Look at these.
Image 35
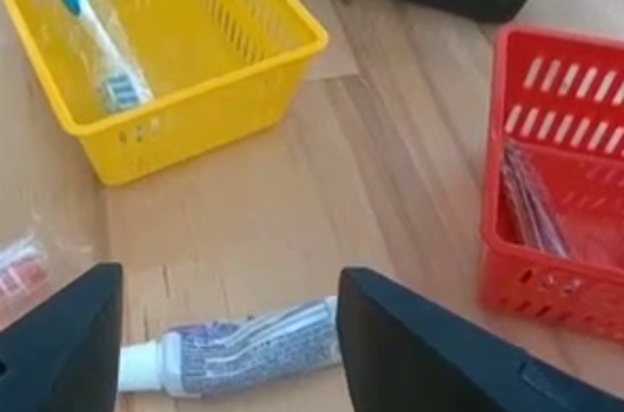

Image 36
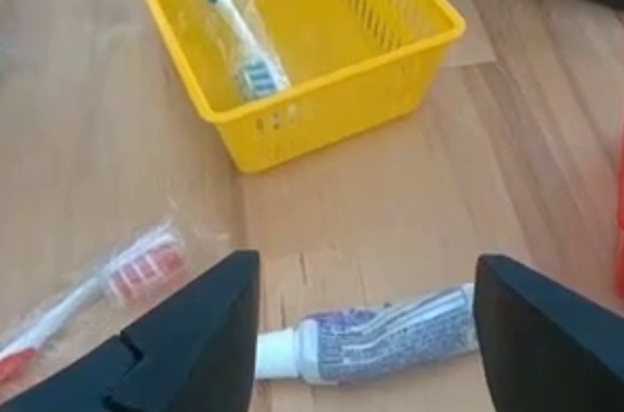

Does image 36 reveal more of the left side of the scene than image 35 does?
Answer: yes
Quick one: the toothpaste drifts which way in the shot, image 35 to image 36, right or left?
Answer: right
